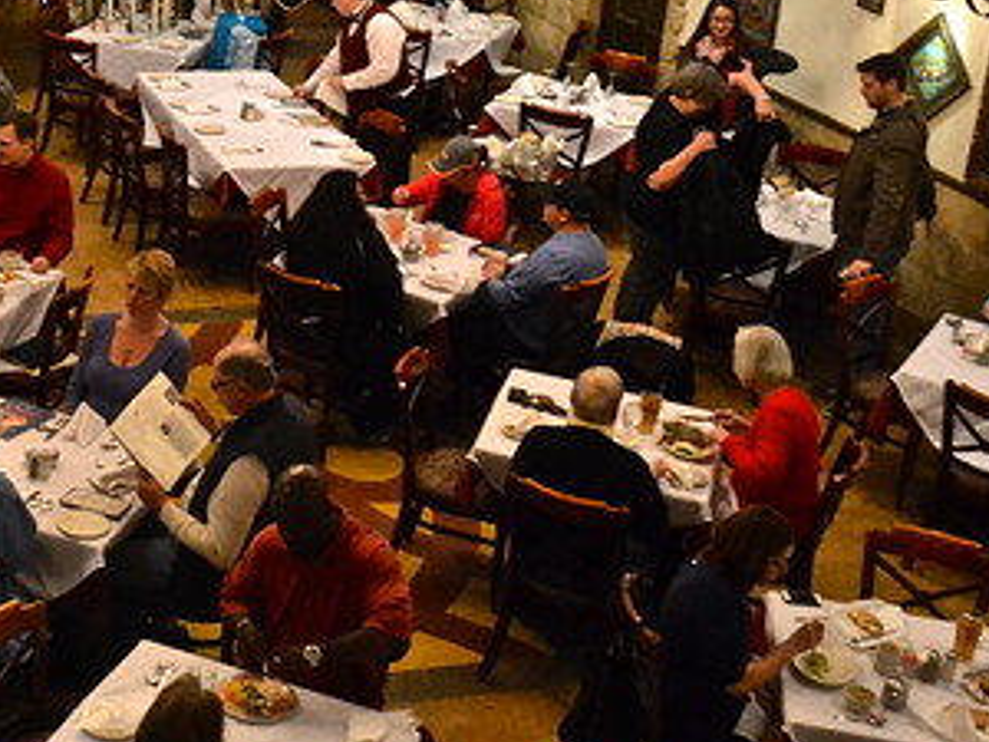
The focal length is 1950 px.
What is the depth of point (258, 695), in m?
5.572
